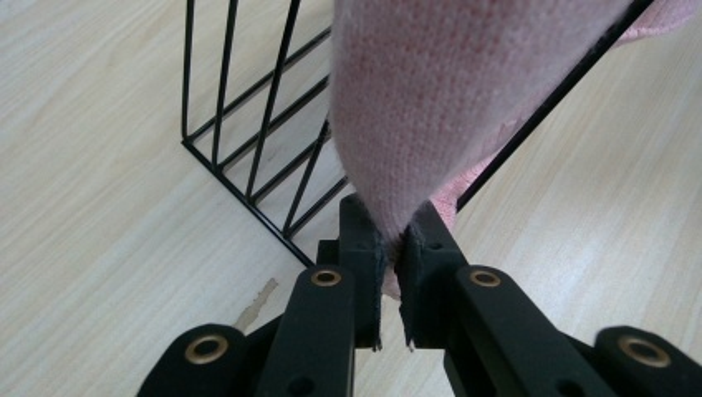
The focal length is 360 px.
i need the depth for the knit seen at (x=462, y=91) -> Somewhere near 2.6in.
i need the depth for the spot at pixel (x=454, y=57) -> Somewhere near 2.5in.
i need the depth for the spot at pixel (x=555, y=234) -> Somewhere near 9.0in.
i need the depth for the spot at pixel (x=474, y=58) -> Somewhere near 2.5in.
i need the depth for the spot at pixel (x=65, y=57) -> Somewhere near 10.5in.
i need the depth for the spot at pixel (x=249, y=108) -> Somewhere near 10.0in.
